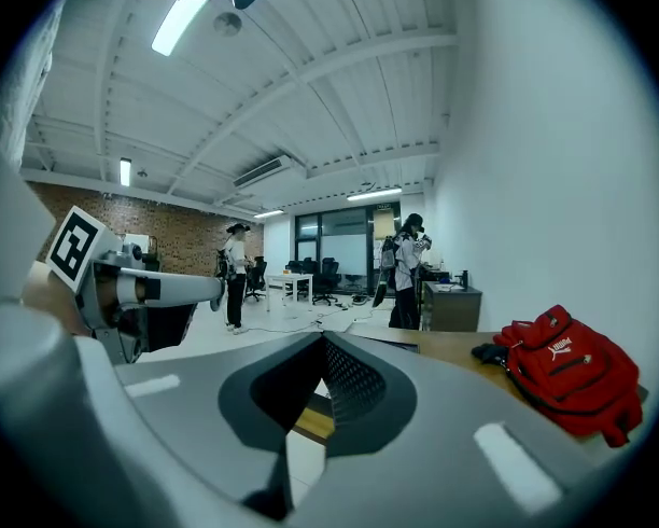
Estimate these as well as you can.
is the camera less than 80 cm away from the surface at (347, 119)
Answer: no
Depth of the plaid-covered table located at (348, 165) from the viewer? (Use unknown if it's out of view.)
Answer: unknown
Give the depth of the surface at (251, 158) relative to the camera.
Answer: 240 cm
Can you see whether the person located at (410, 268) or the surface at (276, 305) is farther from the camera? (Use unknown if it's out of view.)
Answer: the surface at (276, 305)
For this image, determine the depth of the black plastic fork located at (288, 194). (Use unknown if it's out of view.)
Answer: unknown
